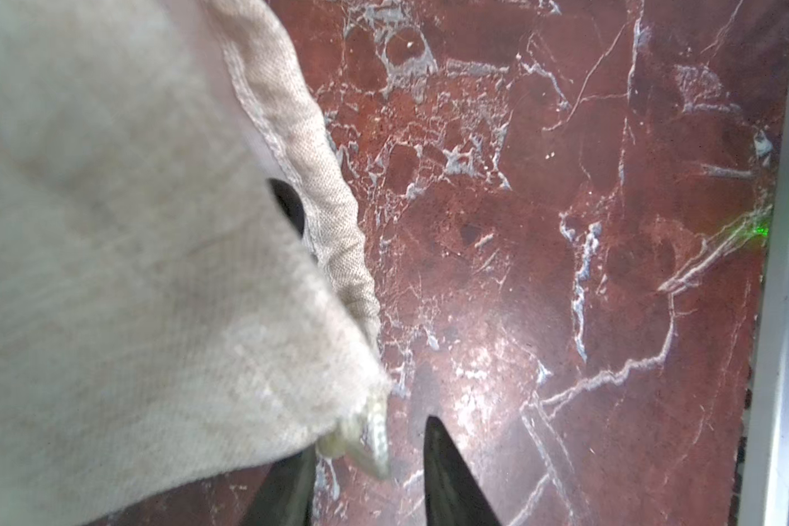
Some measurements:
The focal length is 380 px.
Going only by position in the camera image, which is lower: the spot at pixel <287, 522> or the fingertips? The spot at pixel <287, 522> is lower in the camera image.
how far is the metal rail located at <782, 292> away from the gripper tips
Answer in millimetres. Around 210 mm, I'd say.
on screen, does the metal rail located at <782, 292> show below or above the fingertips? In the picture, the metal rail located at <782, 292> is above the fingertips.
